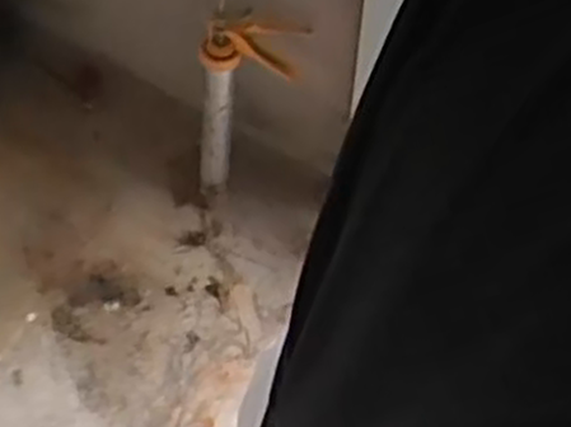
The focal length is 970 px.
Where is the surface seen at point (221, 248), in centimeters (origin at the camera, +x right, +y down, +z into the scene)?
(-12.0, 6.6, 182.7)

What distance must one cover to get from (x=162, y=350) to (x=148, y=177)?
0.381 m

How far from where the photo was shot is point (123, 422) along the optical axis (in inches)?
65.28

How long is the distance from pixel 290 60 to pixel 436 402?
3.944 ft

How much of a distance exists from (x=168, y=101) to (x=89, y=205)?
0.903 ft

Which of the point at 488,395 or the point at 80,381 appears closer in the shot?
the point at 488,395

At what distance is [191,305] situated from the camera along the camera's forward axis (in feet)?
5.799

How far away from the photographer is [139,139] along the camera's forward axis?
1941mm

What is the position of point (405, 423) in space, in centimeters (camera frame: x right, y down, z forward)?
(4.4, 7.9, 37.5)

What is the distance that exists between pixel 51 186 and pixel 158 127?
24.9 centimetres

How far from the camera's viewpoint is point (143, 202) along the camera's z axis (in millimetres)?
1884

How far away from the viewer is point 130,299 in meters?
1.771

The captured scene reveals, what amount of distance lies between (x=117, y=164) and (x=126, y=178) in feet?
0.111

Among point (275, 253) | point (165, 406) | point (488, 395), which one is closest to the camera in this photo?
point (488, 395)

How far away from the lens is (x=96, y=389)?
5.516ft

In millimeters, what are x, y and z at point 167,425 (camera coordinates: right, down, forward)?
(-201, 359, 1653)

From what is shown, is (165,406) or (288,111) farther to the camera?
(288,111)

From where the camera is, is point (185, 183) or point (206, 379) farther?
point (185, 183)

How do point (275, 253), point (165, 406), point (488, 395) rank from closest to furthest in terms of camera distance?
1. point (488, 395)
2. point (165, 406)
3. point (275, 253)

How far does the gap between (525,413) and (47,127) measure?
1.636 meters

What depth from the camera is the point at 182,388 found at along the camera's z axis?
1688 mm

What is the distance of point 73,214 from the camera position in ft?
6.130

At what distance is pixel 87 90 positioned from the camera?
1.907 metres
